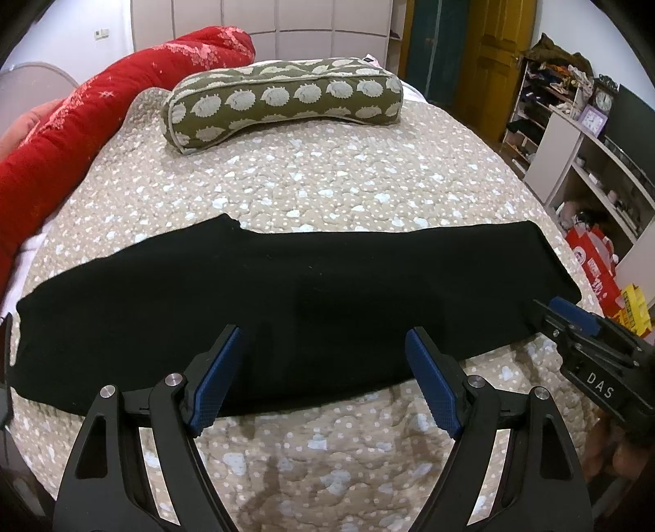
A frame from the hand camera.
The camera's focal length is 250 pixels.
1. how much behind the point at 197,139 is the point at 457,91
Answer in centimeters. Format: JSON
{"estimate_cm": 195.8}
2. Please give distance of the point at 511,148 from the beige quilted cover at 328,172. Answer in centimeters. Format: JSON
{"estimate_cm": 234.9}
3. From the camera's viewpoint, is the green patterned bolster at 283,98 closer in than the point at 201,408? Format: JSON
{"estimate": false}
4. How far does the beige quilted cover at 328,172 lie from the point of view of this shot? Answer in centimeters. Format: JSON
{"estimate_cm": 27.8}
5. nearer the camera? the point at 241,444 or the point at 158,152
Format: JSON
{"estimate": "point at 241,444"}
6. Depth-wise, how much farther is the point at 511,148 than the point at 507,291? Answer in centimeters. Format: JSON
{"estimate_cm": 144.7}
7. Give an estimate of the distance between the point at 507,291 and the green patterned bolster at 283,98. Answer in centimeters. Format: JSON
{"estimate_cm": 36.6}
8. How far off is the point at 197,139 from the point at 241,444? Answer in centimeters. Format: JSON
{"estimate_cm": 38.0}
